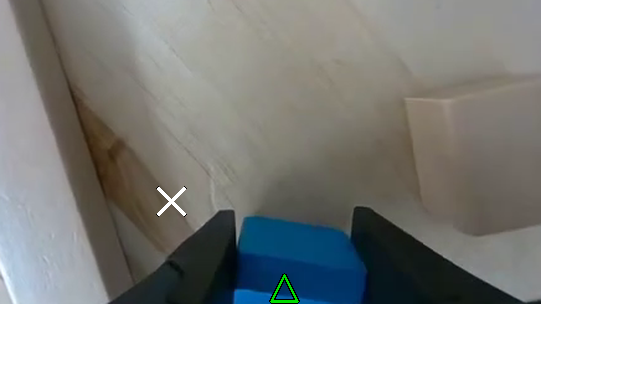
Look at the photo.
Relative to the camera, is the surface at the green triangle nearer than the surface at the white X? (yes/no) Yes
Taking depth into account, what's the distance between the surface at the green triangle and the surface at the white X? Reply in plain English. That's roughly 4.7 cm.
